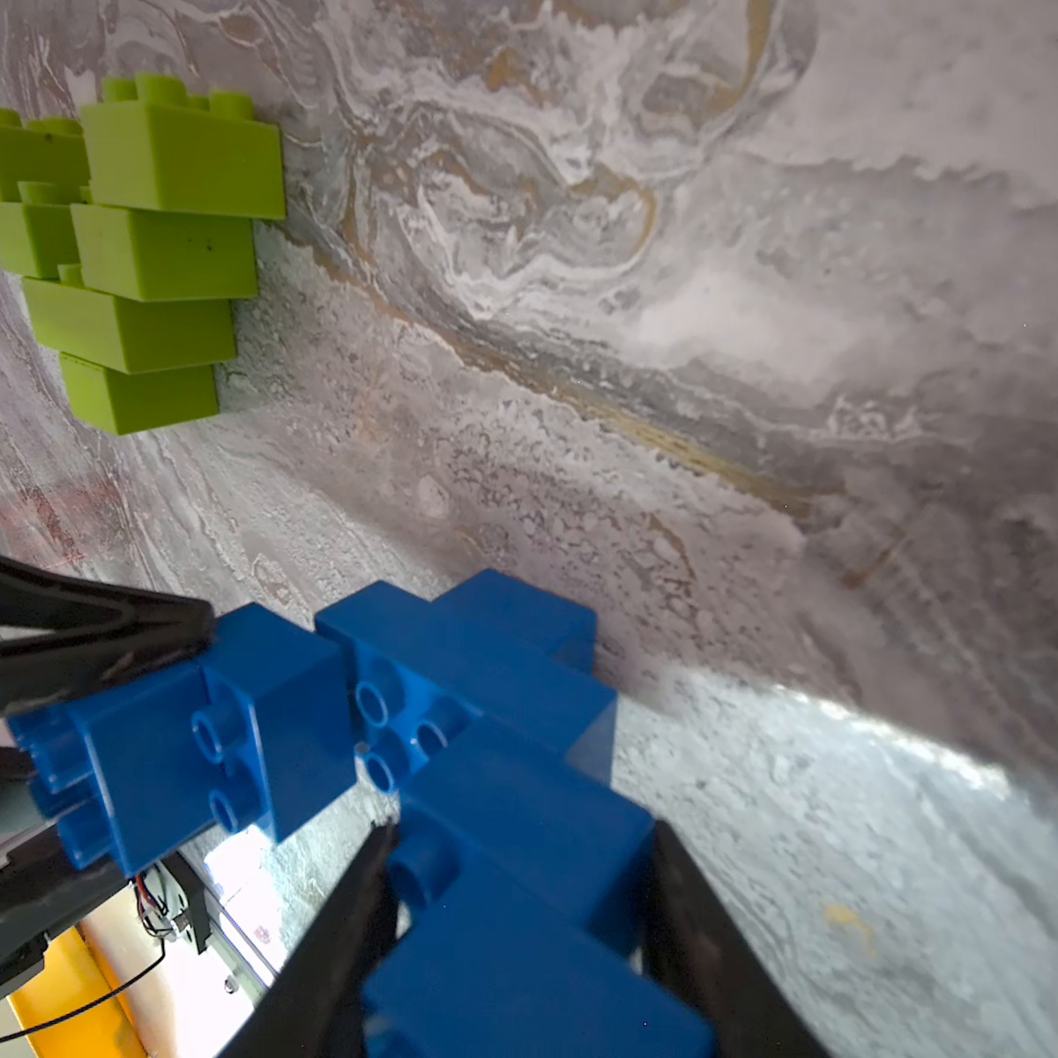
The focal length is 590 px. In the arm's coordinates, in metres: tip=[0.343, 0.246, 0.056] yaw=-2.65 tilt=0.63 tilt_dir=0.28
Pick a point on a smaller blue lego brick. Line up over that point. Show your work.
Smaller blue lego brick: at (496, 802)
Where the gripper would land: (638, 705)
Offset right in the picture ≈ 0.001 m
Offset up in the picture ≈ 0.015 m (measured in the arm's xy plane; from this camera angle, the point appears below the landing spot)
Picture right, in the arm's axes = (cos(yaw), sin(yaw)) = (cos(-2.65), sin(-2.65)) = (-0.882, -0.472)
Picture up, in the arm's axes = (-sin(yaw), cos(yaw)) = (0.472, -0.882)
Move = offset right × picture right + offset up × picture up = 0.001 × (-0.882, -0.472) + 0.015 × (0.472, -0.882) = (0.006, -0.014) m
New position = tip + move = (0.343, 0.246) + (0.006, -0.014) = (0.349, 0.232) m
Distance to move = √(0.006² + (-0.014)²) = 0.015 m
Lined up before the move (within 0.02 m)? 0.015 < 0.02, so yes
